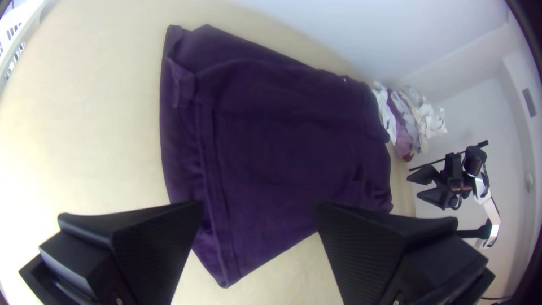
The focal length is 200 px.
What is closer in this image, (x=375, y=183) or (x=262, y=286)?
(x=262, y=286)

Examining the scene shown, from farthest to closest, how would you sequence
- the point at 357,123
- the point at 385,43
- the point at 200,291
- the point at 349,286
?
the point at 385,43 → the point at 357,123 → the point at 200,291 → the point at 349,286

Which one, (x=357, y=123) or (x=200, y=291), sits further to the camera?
(x=357, y=123)

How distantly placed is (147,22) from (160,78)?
0.12 meters

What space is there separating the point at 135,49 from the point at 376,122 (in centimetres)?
54.4

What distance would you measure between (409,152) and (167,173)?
2.669 feet

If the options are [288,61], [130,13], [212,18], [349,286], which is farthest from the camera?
[288,61]

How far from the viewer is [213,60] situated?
0.787ft

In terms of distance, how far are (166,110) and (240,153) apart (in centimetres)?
9.9

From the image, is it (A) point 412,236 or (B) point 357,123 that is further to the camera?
(B) point 357,123

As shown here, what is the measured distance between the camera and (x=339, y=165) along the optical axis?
320 mm

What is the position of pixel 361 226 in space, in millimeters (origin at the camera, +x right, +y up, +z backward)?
(39, -26, -62)

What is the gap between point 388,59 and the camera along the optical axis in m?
0.71

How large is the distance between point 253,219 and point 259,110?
14.2 cm

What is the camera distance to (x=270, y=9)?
1.504 ft

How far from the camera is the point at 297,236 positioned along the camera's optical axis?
0.786 feet

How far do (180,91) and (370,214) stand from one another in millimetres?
213

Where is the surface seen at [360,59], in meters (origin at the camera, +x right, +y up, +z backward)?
(0.469, 0.440, -0.716)

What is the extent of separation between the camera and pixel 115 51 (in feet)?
0.57

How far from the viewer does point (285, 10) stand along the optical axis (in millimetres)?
467

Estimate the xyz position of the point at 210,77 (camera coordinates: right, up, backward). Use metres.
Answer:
(-0.058, 0.100, -0.227)

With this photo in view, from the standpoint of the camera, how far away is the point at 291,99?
0.980 ft

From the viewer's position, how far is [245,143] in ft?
0.78
